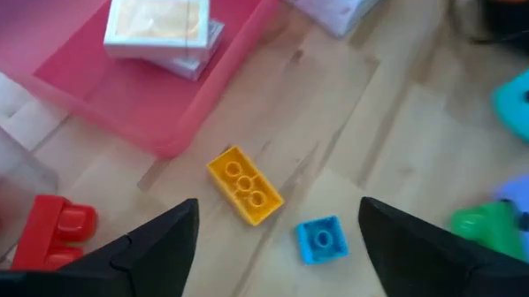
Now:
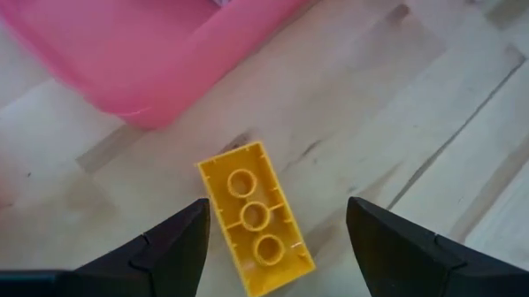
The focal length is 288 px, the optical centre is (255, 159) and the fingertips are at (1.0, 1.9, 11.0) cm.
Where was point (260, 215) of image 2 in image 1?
[248, 183]
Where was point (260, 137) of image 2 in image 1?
[236, 145]
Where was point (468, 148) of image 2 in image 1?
[358, 122]
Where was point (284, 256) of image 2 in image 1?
[266, 200]
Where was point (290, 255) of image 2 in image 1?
[269, 198]
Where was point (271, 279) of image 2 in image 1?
[262, 213]
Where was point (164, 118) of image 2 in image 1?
[182, 147]
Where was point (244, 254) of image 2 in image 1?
[245, 204]
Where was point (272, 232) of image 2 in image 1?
[256, 189]
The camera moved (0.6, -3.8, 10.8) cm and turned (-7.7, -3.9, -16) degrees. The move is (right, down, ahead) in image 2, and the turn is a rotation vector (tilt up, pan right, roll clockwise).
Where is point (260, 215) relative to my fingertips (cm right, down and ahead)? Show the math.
Same point in image 1: (248, 183)
Lens distortion: small
With the camera's turn undone = (248, 183) rotated by (7.7, 3.9, 16) degrees = (266, 145)
Parallax in y = 145 − 215 = -70 px
Pixels from centre = 145 − 159 = -14 px
Depth = (focal length × move down − pixels from centre × move ahead) ÷ parallax = (288 × (-3.8) − (-14) × 10.8) ÷ (-70) = (-1094.4 − (-151.2)) ÷ (-70) = -943.2 ÷ (-70) = 13.5 cm
Right of the camera = (x − centre x) × depth ÷ focal length = (260 − 255) × 13.5 ÷ 288 = 0.2 cm
Down from the camera = (y − centre y) × depth ÷ focal length = (215 − 159) × 13.5 ÷ 288 = 2.6 cm
From the fingertips = (right, down, depth) − fingertips = (0.2, 2.6, 13.5) − (1.0, 1.9, 11.0) = (-0.8, 0.7, 2.5) cm
Between the fingers? no
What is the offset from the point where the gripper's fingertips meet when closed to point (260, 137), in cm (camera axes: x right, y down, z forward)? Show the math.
Same point in image 1: (236, 145)
Lens distortion: small
With the camera's turn undone = (236, 145) rotated by (7.7, 3.9, 16) degrees = (265, 104)
Parallax in y = 104 − 137 = -33 px
Pixels from centre = 104 − 159 = -55 px
Depth = (focal length × move down − pixels from centre × move ahead) ÷ parallax = (288 × (-3.8) − (-55) × 10.8) ÷ (-33) = (-1094.4 − (-594)) ÷ (-33) = -500.4 ÷ (-33) = 15.2 cm
Right of the camera = (x − centre x) × depth ÷ focal length = (260 − 255) × 15.2 ÷ 288 = 0.3 cm
Down from the camera = (y − centre y) × depth ÷ focal length = (137 − 159) × 15.2 ÷ 288 = -1.2 cm
From the fingertips = (right, down, depth) − fingertips = (0.3, -1.2, 15.2) − (1.0, 1.9, 11.0) = (-0.7, -3.1, 4.2) cm
Between the fingers? no
